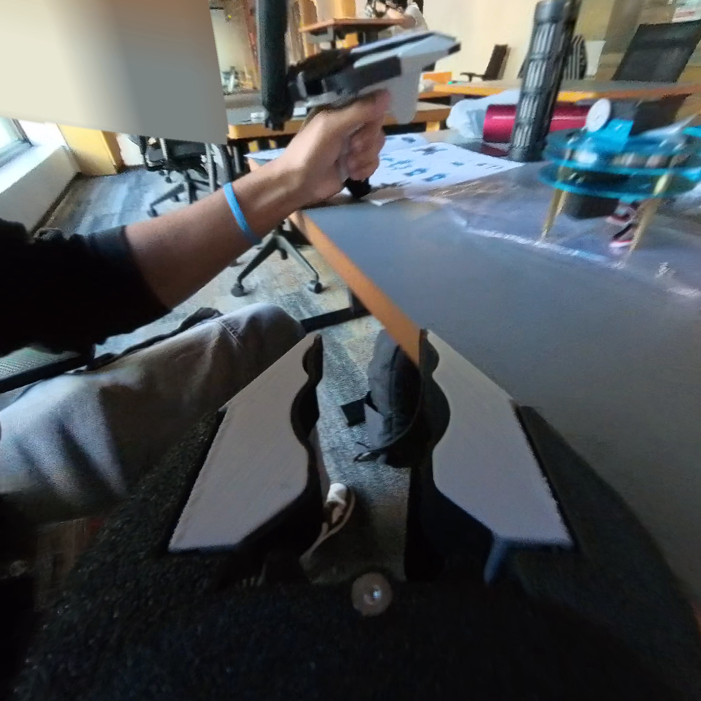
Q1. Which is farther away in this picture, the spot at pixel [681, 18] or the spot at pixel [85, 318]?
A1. spot at pixel [681, 18]

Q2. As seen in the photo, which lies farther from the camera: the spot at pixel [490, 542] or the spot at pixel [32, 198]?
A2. spot at pixel [32, 198]

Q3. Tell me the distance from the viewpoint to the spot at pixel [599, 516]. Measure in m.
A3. 0.061

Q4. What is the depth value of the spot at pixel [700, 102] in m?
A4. 2.793

